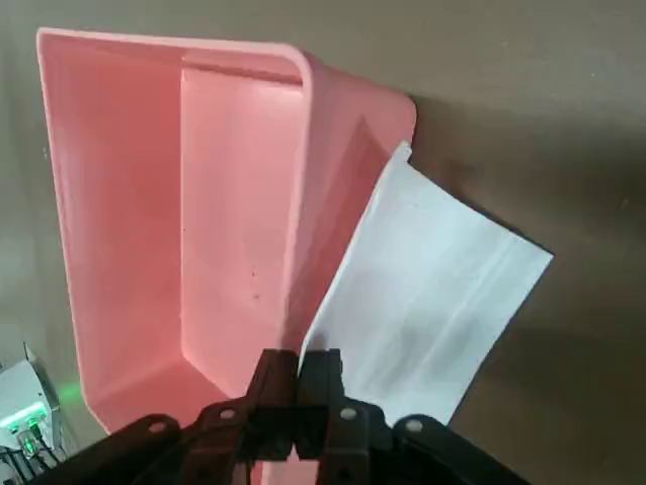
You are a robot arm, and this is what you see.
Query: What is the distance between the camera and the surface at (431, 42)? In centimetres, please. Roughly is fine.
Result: It's 20 centimetres away.
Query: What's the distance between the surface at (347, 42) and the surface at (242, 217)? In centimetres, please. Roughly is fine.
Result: Looks like 15 centimetres.
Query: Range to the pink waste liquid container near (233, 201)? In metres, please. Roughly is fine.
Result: 0.32 metres.
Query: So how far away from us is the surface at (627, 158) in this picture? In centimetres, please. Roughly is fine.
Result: About 16 centimetres from the camera.
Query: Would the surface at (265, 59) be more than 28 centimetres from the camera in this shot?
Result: No
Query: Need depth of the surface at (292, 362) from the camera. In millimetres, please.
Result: It's about 140 millimetres away.
